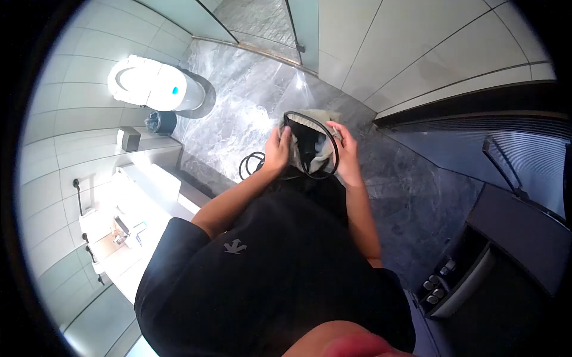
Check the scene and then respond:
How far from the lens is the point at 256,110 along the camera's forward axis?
138.9 centimetres

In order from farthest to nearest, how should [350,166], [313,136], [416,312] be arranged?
[416,312] > [313,136] > [350,166]

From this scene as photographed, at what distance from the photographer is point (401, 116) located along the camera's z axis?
130.4 cm

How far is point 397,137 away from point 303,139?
3.658ft

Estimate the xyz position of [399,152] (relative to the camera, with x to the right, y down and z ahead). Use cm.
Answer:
(83.6, -27.5, 133.4)

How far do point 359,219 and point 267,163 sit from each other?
0.249 m

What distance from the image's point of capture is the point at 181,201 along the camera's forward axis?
1.168m

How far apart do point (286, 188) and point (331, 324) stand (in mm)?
353

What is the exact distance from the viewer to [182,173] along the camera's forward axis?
1594mm

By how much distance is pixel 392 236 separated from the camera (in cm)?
159.0

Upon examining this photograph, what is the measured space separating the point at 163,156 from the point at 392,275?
216.1cm

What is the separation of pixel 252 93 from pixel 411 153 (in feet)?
4.734

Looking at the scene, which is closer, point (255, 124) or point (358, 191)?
point (358, 191)

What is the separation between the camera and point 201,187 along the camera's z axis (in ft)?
5.149

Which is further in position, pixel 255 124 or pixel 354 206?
pixel 255 124

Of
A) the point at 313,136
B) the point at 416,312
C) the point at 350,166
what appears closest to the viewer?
the point at 350,166

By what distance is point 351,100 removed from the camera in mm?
1301

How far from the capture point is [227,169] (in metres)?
1.534

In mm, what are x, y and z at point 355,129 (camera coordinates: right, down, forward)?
(436, -431, 1328)

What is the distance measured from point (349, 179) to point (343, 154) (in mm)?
54

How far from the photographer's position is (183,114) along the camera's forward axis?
4.835 ft

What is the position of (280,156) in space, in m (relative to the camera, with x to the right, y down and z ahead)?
(-0.045, -0.069, 0.433)
